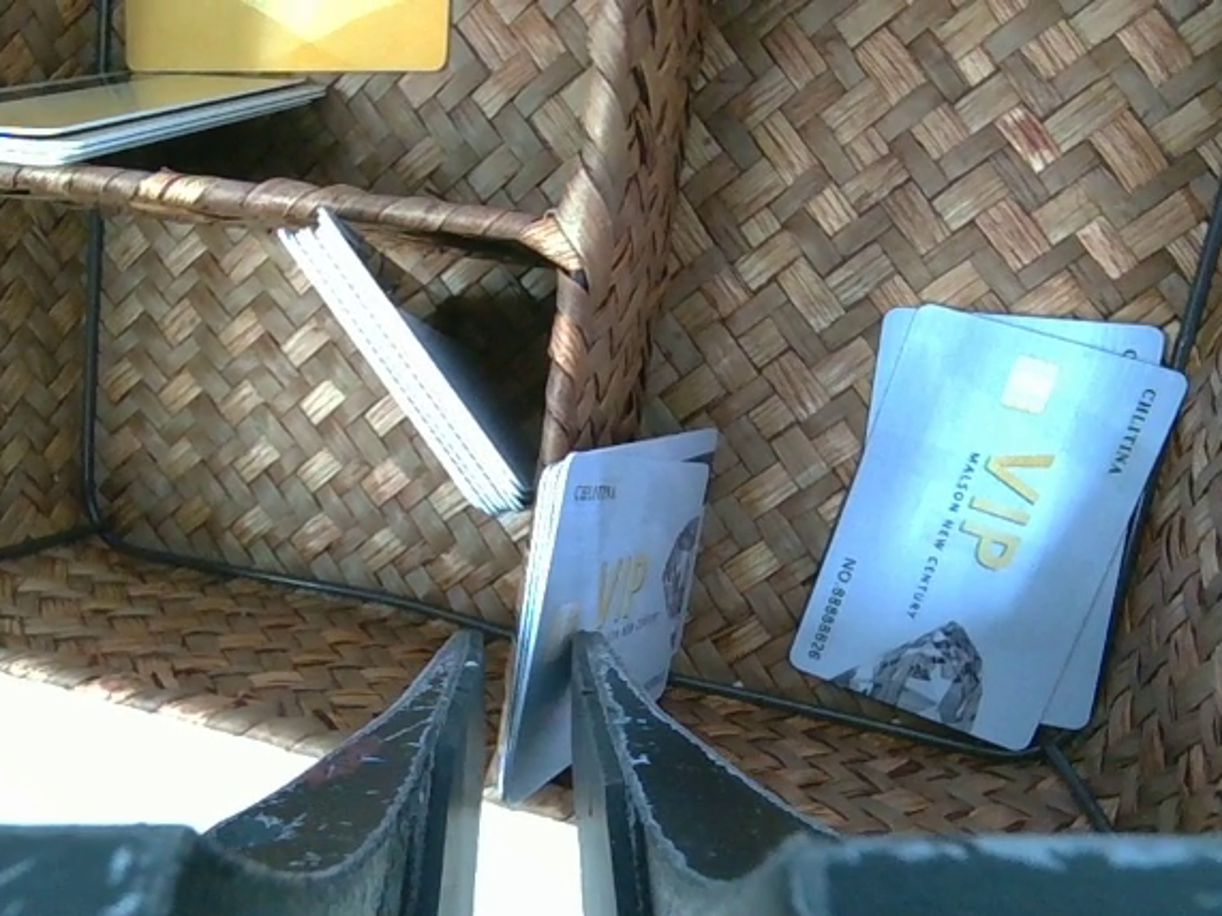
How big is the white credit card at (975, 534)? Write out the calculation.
Physical size ≈ 8.3 cm
Edges: (910, 709), (1050, 336)
Apparent size = √((1050 − 910)² + (709 − 336)²) = 398 px
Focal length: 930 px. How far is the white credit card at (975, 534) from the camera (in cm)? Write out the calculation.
Depth = focal length × physical size ÷ apparent size = 930 × 8.3 ÷ 398 = 19.4 cm
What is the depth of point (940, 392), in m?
0.193
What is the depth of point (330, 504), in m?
0.238
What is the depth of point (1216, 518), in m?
0.159
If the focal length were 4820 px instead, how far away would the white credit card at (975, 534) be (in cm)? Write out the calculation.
Depth = focal length × physical size ÷ apparent size = 4820 × 8.3 ÷ 398 = 100.5 cm
